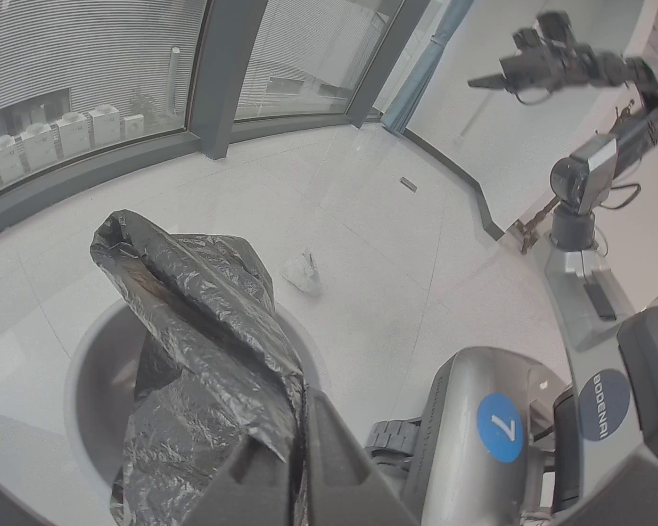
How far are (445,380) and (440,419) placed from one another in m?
0.070

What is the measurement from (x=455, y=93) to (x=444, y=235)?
199.3cm

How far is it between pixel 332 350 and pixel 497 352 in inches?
12.76

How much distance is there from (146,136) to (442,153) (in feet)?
9.263

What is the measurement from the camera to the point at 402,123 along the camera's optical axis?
232.8 centimetres

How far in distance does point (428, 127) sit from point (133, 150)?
2820 millimetres

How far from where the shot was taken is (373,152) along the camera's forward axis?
157.8cm

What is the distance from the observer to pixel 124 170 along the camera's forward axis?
1.729 ft

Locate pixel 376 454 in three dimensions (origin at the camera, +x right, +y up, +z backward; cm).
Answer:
(9.3, -32.6, -35.7)

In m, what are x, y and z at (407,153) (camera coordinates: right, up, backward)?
(0.695, 0.942, -2.026)

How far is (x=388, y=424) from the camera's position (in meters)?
0.371

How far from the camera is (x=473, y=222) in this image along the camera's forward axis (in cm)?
164.5

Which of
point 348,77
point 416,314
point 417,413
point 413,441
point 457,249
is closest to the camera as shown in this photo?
point 413,441

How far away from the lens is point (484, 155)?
2.337 metres

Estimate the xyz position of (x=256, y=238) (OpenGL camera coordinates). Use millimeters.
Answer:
(-186, 64, -615)

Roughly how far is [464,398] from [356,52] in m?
1.854

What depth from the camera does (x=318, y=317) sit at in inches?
21.65

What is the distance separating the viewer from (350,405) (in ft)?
1.477

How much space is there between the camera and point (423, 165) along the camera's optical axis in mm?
2036

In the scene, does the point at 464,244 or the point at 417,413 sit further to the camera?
the point at 464,244

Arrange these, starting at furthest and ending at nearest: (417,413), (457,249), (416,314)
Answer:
(457,249)
(416,314)
(417,413)

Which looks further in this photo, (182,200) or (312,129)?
(312,129)

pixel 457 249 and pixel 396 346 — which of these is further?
pixel 457 249
